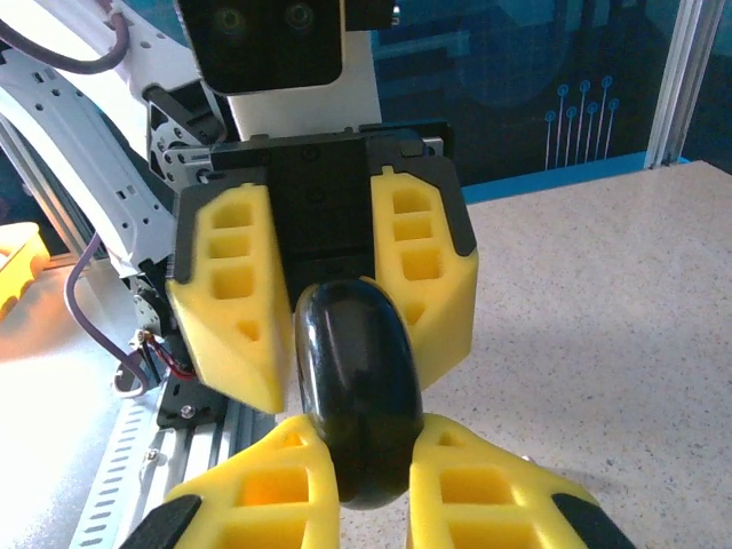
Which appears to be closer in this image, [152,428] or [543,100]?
[152,428]

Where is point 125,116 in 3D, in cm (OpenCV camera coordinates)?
(-16.0, -10.8, 29.3)

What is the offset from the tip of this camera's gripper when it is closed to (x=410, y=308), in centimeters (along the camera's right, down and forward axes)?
(0.9, -2.8, 1.4)

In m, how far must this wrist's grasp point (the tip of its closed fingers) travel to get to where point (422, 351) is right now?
0.025

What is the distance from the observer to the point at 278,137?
0.500 feet

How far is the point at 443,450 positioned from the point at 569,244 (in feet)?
1.949

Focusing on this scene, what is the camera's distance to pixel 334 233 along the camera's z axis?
0.538ft

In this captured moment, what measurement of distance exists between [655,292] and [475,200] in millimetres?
323

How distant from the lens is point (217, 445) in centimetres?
43.1

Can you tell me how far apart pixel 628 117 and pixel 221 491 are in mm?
906

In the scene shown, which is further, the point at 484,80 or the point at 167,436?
the point at 484,80

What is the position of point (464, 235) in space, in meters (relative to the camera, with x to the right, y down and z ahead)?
(0.026, -0.012, 0.120)

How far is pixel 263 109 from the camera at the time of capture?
0.156 metres

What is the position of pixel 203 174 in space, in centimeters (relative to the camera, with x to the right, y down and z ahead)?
(-5.5, -3.5, 14.9)

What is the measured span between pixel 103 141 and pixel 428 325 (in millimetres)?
387

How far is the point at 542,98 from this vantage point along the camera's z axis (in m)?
0.732

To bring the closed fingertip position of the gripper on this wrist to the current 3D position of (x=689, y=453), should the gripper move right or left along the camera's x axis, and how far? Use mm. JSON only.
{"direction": "right", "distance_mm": 258}

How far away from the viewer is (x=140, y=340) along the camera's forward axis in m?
0.461

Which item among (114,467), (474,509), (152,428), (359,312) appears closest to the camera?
(474,509)

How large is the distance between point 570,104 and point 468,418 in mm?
588

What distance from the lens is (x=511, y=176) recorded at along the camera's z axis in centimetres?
80.7

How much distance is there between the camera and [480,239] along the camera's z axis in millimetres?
643

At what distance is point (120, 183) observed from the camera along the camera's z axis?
0.390 m

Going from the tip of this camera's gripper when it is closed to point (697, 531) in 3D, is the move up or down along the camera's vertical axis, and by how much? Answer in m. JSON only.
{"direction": "down", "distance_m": 0.143}

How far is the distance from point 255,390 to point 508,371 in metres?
0.391

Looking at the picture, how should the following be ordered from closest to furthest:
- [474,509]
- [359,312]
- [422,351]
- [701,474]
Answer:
[474,509], [359,312], [422,351], [701,474]

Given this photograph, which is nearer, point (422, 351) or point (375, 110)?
point (422, 351)
